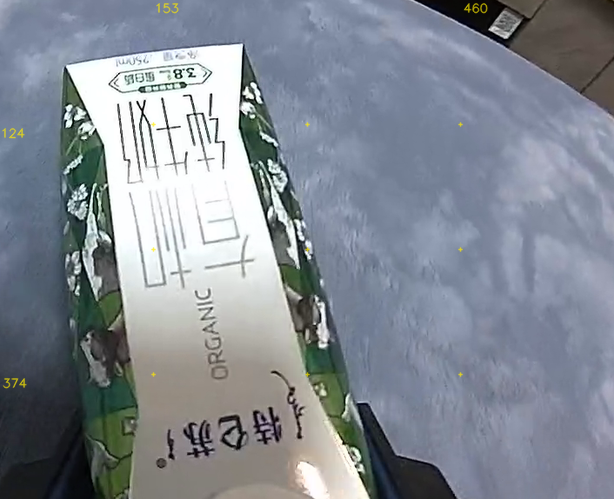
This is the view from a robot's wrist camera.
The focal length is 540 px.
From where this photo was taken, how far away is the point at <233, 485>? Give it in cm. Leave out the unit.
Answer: 8
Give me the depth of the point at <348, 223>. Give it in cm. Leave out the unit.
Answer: 18
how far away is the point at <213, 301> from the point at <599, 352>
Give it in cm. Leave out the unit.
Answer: 19
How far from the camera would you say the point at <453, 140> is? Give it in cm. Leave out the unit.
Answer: 23
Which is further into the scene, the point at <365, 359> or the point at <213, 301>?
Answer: point at <365, 359>
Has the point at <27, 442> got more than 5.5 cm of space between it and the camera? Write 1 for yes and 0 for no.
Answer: 1
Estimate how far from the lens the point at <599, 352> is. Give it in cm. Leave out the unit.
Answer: 20
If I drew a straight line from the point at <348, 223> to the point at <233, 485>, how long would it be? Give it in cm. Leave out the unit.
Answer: 11
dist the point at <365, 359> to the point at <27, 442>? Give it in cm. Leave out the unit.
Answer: 10
